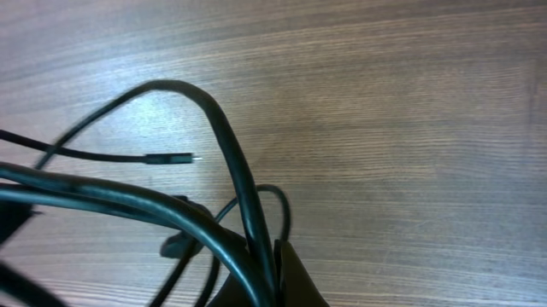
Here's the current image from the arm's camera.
depth from camera for the spot at pixel 166,282
Reply in plain English.
Roughly 324 millimeters from the viewpoint.
Of the spot at pixel 504,136 and the spot at pixel 353,280, which lies nearer to the camera? Reply in plain English.
The spot at pixel 504,136 is nearer.
The spot at pixel 382,248 and the spot at pixel 420,153: distance? Reply in plain English.
That's roughly 100 millimeters.
How much is the distance from the spot at pixel 166,282 to the spot at pixel 143,143? Reply in plain English.
~166 millimeters
What's the camera's distance to the spot at pixel 539,84? Reply in plain English.
It's 237 millimeters away.
Measure the spot at pixel 353,280 to the spot at pixel 504,136, straight line. Reply in plain English.
approx 195 millimeters
Is the spot at pixel 382,248 less than 500 millimeters away from where the picture was taken?
yep
Estimate the camera's range to the spot at pixel 143,143. Reply in plain English.
Around 316 millimeters.
